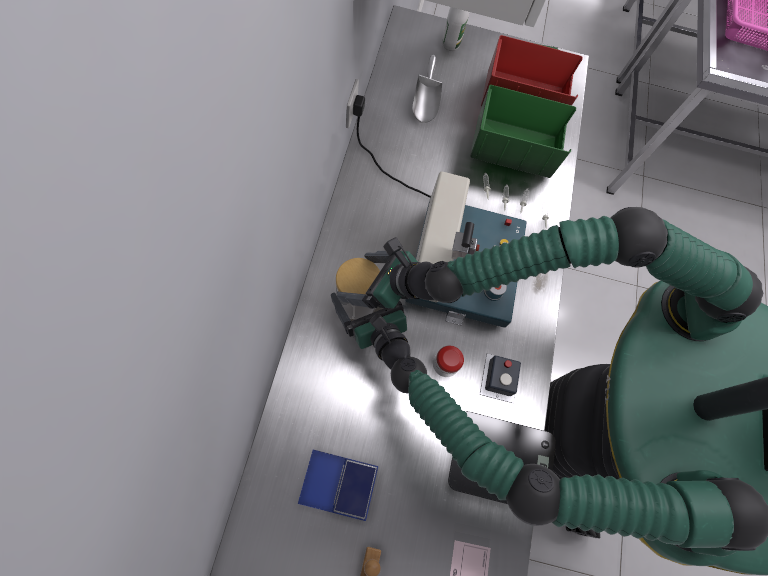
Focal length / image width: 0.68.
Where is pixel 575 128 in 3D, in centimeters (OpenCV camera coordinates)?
(54.7, -45.6, 151.9)

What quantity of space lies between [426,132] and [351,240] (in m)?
0.39

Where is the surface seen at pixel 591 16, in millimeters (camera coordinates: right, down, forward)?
(1164, -1523, 2982)

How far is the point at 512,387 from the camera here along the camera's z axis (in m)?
1.18

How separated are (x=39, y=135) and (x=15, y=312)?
95mm

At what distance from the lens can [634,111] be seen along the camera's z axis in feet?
8.27

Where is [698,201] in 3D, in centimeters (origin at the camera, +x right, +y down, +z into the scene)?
(153.2, -42.1, 259.0)

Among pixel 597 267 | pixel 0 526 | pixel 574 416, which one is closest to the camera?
pixel 0 526

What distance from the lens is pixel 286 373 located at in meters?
1.19

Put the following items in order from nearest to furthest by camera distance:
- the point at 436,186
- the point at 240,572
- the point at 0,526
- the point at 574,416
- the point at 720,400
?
the point at 0,526 → the point at 720,400 → the point at 240,572 → the point at 436,186 → the point at 574,416

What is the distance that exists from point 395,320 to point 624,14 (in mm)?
2833

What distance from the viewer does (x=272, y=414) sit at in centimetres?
115.2

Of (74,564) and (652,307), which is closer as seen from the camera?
(74,564)

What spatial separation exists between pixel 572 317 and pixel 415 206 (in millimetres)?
1228

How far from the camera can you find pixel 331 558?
1.06 metres

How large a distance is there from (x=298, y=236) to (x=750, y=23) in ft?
5.97

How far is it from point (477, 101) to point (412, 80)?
0.20 m

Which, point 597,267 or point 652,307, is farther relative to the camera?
point 597,267

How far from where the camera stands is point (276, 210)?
2.684 feet

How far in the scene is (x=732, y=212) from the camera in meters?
2.58

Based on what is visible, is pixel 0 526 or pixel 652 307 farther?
pixel 652 307

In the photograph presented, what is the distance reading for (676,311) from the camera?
43.12 inches

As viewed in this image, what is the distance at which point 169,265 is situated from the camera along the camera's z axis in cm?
47.2
